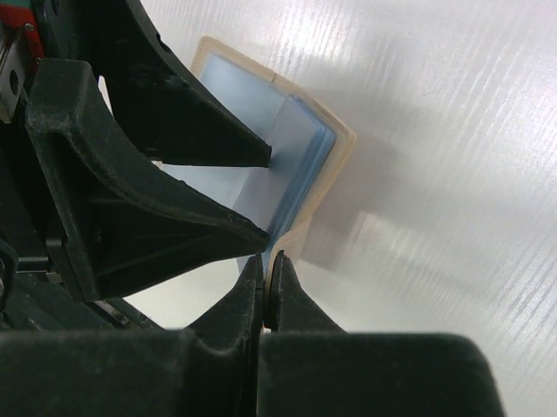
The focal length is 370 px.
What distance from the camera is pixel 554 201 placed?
0.171m

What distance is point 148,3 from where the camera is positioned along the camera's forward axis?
26.0 centimetres

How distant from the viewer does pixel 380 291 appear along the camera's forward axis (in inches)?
8.52

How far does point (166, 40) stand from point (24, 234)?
183mm

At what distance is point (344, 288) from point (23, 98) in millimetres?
184

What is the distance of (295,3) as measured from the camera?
0.213 meters

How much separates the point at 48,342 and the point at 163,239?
0.385ft

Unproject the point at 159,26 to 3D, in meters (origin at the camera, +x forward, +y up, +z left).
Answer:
(0.259, 0.126, 0.083)

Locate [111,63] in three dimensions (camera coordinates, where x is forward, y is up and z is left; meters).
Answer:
(0.150, 0.058, 0.067)

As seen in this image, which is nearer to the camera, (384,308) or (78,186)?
(78,186)

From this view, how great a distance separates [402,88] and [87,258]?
16.7 cm

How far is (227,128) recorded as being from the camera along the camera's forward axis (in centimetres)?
18.6

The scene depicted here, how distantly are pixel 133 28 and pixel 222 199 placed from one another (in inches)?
4.93

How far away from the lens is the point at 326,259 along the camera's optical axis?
9.02 inches

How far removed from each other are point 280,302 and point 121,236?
0.078 m

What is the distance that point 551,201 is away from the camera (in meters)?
0.171

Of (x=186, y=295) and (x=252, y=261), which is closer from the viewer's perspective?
(x=252, y=261)

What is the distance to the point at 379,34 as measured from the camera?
195mm

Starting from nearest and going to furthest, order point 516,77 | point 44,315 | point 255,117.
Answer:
point 516,77 → point 255,117 → point 44,315

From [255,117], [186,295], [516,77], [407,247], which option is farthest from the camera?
[186,295]

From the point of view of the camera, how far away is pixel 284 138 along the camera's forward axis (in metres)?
0.200

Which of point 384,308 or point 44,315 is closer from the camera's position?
point 384,308

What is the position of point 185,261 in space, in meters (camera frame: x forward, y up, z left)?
(0.165, -0.024, 0.041)
